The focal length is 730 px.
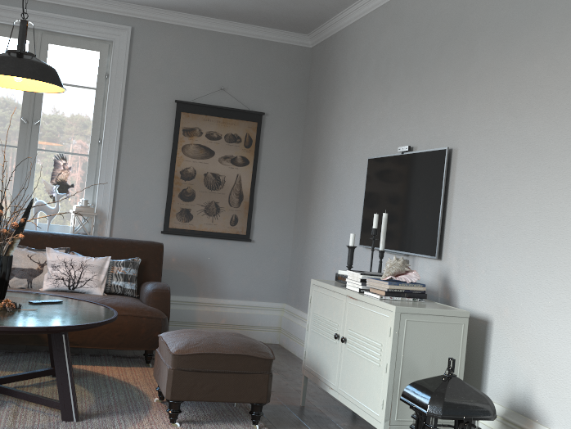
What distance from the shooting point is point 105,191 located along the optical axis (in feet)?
19.6

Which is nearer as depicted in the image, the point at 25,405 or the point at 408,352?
the point at 408,352

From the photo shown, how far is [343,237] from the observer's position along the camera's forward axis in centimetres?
534

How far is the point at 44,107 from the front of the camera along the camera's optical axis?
5868mm

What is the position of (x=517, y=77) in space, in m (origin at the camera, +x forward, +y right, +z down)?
(3.45, 1.10, -0.65)

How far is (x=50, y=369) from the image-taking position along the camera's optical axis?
419 cm

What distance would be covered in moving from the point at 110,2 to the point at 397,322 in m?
3.95

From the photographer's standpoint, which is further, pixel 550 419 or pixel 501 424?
pixel 501 424

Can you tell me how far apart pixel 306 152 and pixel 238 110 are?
70 cm

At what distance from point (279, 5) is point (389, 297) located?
2.91 metres

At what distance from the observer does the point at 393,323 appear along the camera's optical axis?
3281 mm

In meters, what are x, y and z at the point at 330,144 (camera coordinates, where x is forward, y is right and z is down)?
(5.80, 0.36, -0.56)

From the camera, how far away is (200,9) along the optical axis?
5.91 meters

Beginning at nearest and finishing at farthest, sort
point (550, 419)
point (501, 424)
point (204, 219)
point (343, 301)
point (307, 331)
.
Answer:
point (550, 419), point (501, 424), point (343, 301), point (307, 331), point (204, 219)

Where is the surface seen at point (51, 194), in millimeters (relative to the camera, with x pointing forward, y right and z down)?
(5900, -1922, -164)

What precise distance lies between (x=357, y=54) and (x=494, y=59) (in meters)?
1.88

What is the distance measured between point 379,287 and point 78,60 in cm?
358

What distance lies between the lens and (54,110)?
5.89 meters

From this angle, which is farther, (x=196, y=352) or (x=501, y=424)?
(x=196, y=352)

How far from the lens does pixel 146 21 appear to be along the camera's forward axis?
6049mm

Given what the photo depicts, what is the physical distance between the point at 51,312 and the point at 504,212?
7.67ft

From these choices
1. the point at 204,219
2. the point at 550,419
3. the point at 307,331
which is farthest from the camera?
the point at 204,219

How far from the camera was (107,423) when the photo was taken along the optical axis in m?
3.54
